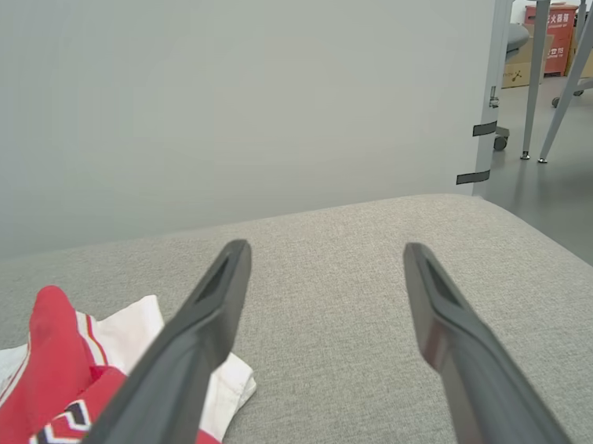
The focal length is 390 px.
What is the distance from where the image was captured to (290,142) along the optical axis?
2.189ft

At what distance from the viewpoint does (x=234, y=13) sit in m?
0.568

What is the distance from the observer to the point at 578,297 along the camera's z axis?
312 millimetres

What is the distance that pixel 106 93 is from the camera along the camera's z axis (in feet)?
1.988

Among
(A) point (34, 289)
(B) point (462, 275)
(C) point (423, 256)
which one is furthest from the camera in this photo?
(A) point (34, 289)

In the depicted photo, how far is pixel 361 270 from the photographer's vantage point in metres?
0.360

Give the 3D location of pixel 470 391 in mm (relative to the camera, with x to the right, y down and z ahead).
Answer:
(31, 31, 68)

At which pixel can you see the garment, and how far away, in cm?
[49, 375], 20.2 cm

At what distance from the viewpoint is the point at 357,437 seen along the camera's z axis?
0.729 ft

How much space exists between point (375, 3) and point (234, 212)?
421 mm

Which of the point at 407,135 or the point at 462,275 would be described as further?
the point at 407,135

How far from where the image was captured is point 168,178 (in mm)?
680

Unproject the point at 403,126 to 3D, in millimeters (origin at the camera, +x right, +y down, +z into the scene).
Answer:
(190, -169, 671)

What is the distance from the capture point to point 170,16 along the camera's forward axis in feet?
1.846

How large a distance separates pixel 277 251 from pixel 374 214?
0.466ft

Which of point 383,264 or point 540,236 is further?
point 540,236

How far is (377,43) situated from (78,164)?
53.2 centimetres

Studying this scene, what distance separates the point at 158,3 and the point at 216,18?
8.2 cm
